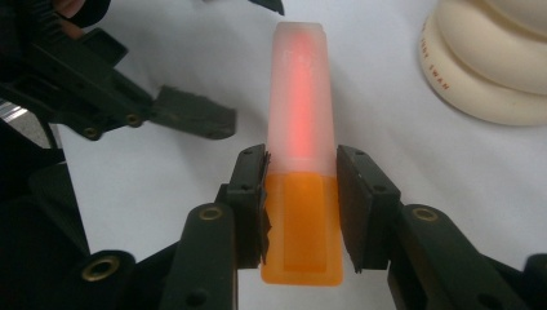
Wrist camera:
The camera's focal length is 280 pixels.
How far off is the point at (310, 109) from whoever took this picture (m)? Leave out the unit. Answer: 0.094
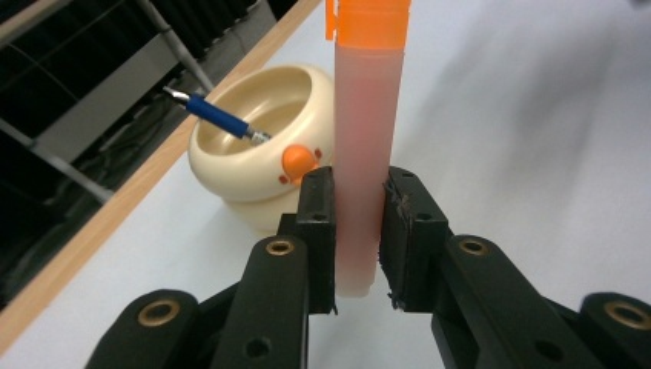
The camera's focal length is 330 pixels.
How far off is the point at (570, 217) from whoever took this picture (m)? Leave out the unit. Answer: 0.191
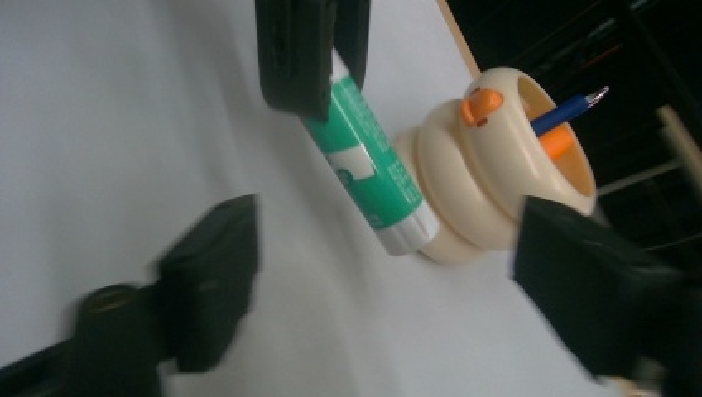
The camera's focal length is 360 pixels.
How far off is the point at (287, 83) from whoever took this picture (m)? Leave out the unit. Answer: 0.118
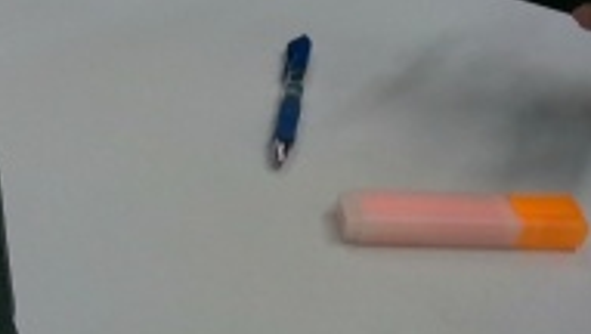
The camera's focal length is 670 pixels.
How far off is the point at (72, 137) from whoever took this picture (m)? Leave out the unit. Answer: 0.327
